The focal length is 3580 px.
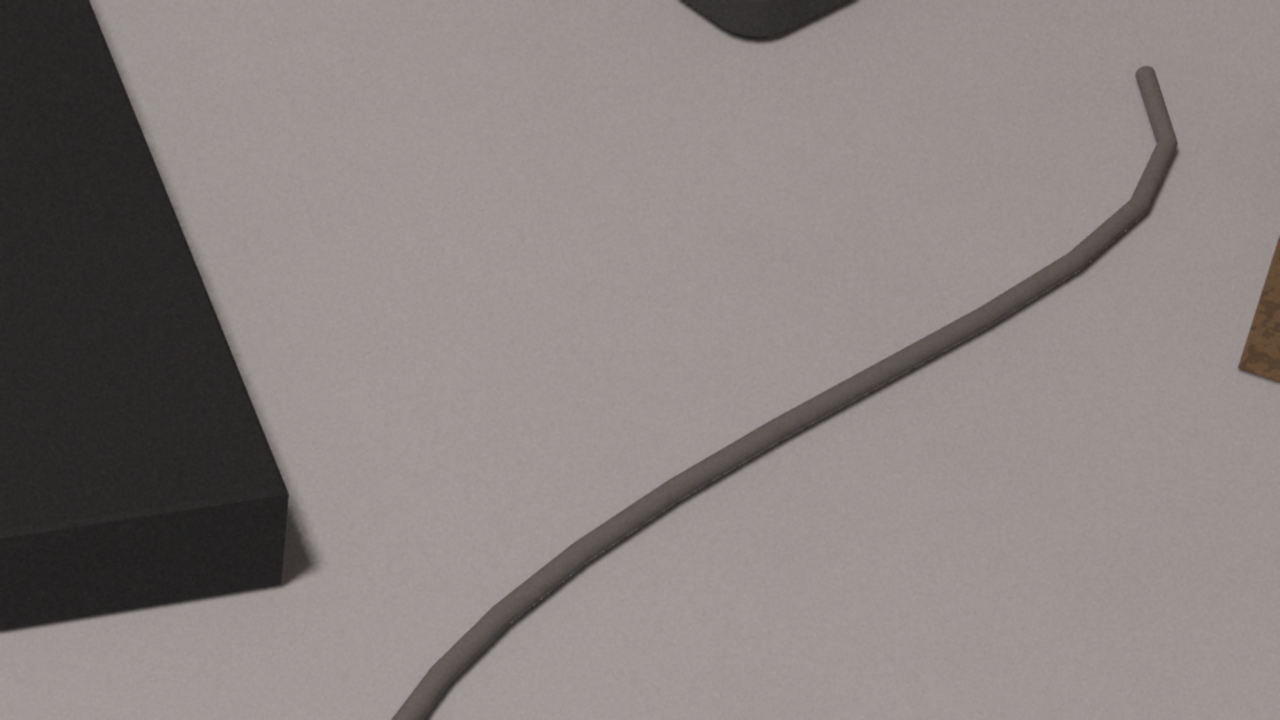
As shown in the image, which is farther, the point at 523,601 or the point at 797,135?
the point at 797,135

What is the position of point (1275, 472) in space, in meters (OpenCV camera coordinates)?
(0.105, 0.019, 0.591)

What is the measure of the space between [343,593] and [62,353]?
0.056m

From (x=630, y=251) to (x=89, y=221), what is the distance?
97 millimetres

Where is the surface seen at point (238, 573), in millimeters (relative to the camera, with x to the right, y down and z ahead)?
(-60, 32, 537)

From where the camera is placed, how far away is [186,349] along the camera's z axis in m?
0.549

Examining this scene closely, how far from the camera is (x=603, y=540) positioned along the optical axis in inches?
21.81

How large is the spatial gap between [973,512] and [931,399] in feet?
0.088

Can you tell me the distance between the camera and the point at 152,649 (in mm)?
529

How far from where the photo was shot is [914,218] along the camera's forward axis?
24.80 inches

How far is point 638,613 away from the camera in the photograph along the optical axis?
54.8 cm

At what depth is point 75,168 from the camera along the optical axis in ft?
1.897

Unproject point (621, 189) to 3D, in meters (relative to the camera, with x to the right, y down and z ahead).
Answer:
(-0.003, -0.030, 0.625)

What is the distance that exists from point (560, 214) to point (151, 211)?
0.079 meters

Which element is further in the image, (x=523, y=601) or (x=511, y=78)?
(x=511, y=78)

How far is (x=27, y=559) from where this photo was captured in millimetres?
519

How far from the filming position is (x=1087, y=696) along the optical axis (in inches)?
21.52

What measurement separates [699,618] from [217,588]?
74 mm

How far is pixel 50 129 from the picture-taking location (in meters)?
0.585

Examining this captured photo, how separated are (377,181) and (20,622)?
0.123 meters
